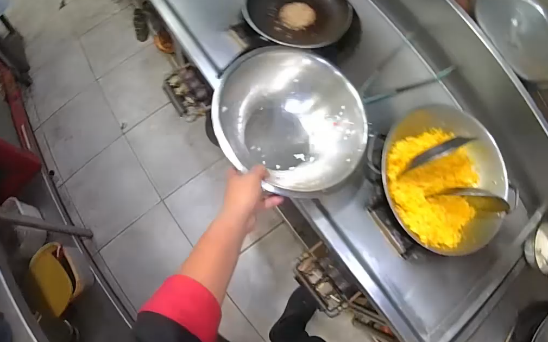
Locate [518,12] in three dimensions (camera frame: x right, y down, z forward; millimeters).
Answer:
(565, -423, 590)

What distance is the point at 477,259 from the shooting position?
753mm

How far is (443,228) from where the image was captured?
2.295 ft

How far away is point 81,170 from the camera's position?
1518mm

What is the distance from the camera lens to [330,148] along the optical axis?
2.396ft

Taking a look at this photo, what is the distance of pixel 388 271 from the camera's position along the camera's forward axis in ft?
2.41

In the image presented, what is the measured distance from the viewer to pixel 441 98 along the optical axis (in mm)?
901

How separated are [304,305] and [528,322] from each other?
0.91 meters

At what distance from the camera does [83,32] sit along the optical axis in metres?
1.67

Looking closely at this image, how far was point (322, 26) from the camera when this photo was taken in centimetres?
85.7

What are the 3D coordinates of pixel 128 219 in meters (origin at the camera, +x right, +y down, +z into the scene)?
(-0.686, 0.201, 1.449)

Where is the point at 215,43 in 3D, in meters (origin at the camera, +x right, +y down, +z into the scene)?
(-0.166, -0.343, 0.850)

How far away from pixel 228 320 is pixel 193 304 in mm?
1166

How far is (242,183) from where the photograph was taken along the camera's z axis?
51.8 centimetres

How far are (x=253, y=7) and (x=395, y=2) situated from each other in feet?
1.54
